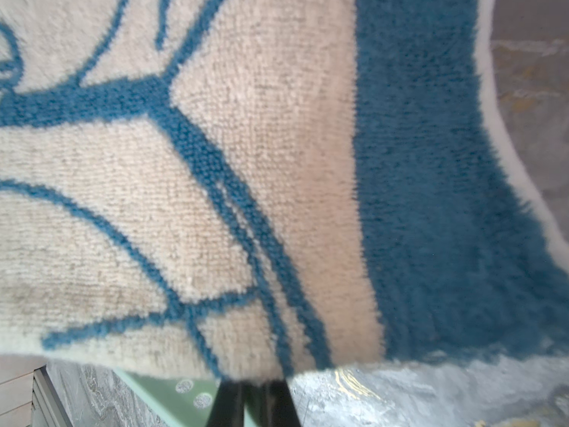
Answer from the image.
Prompt: Tell me how far into the scene point [495, 26] sits, measured from the camera. In meters, please.
Response: 0.125

Prompt: how far away is point [542, 151] from the camera in this shot
In meters, please.
Response: 0.119

Prompt: Give me the depth of point [16, 395]. In meters, please.
Response: 0.467

Prompt: Point [495, 26] is how far from point [101, 394]? In meters, please.
Response: 0.501

Prompt: How far is point [229, 49] to point [350, 211]? In meters, please.
Response: 0.059

Prompt: From this vantage point, how far off is point [499, 369]? In meters, please.
Response: 0.125

Prompt: please estimate depth for point [350, 211]
In meters, please.
Response: 0.088

Prompt: In terms of depth, which comes first from the camera: point [101, 394] or point [229, 49]?
Response: point [229, 49]

